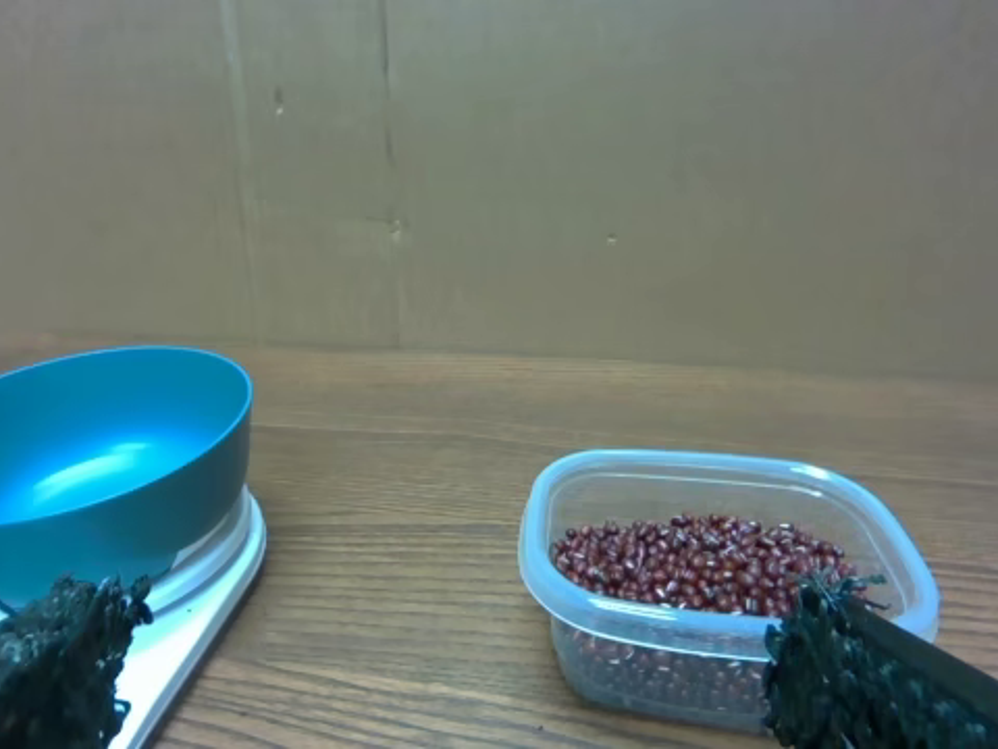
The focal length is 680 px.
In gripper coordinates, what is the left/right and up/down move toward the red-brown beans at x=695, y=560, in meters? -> The gripper should go 0.106 m right and 0.135 m down.
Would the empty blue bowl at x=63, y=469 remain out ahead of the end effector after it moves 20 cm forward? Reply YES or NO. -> YES.
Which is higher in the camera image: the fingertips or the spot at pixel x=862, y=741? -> In the camera image, the fingertips appear higher than the spot at pixel x=862, y=741.
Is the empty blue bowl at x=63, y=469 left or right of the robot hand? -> Pretty sure it's left.
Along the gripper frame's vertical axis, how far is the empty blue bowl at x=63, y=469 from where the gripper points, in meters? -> For the arm to point straight at the empty blue bowl at x=63, y=469, its up/down shift in the gripper's own frame is 0.140 m down.
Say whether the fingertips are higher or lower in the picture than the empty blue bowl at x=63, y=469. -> The fingertips are lower in the picture.
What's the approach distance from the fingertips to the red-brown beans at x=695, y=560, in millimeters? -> 172 mm in the pointing direction.
